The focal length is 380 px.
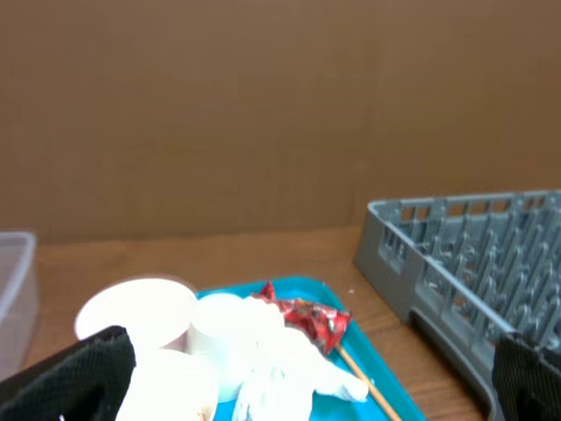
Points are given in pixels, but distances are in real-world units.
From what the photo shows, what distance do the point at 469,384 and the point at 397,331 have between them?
0.340ft

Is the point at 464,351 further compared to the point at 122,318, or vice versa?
the point at 122,318

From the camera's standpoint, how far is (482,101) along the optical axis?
69.7cm

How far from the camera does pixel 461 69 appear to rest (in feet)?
2.155

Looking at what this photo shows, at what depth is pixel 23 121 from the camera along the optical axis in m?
0.544

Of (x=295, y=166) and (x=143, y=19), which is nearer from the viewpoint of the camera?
(x=143, y=19)

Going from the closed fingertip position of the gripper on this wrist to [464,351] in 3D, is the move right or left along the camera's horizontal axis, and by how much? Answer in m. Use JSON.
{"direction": "right", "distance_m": 0.194}

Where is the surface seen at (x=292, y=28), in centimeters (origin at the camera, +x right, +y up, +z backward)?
(1.9, 27.0, -56.4)

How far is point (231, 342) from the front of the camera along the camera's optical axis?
14.06 inches

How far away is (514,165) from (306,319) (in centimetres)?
64.4

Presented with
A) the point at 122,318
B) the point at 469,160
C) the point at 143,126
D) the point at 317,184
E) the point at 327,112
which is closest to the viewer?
the point at 122,318

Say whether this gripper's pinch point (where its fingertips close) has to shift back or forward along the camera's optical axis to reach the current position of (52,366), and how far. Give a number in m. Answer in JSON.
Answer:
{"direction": "back", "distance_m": 0.022}

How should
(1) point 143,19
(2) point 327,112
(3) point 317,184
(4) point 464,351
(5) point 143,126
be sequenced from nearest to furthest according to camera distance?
(4) point 464,351
(1) point 143,19
(5) point 143,126
(2) point 327,112
(3) point 317,184

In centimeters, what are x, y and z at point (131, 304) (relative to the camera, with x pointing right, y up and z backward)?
(-17.6, -11.2, -46.7)

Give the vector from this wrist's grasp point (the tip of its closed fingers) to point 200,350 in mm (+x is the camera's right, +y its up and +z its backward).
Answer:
(-80, -94, -260)

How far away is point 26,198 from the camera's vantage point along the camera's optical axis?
0.590 meters

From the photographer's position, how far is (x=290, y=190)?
685mm

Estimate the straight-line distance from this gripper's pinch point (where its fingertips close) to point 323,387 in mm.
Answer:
309

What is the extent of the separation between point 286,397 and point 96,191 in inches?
17.05

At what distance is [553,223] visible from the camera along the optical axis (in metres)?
0.702

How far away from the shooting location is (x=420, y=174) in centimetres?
73.9

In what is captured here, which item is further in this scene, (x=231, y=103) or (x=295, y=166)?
(x=295, y=166)

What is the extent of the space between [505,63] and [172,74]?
1.938 feet

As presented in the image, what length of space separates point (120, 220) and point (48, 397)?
609mm

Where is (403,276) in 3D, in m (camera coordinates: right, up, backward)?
(0.167, -0.089, -0.499)

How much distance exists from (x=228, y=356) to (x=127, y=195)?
0.366m

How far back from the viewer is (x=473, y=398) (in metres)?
0.394
